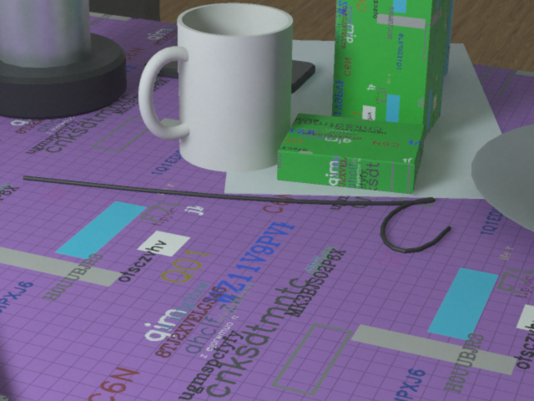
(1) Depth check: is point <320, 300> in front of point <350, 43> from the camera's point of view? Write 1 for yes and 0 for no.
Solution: 1
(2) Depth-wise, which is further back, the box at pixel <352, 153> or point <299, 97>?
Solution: point <299, 97>
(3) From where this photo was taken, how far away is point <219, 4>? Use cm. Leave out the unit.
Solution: 87.4
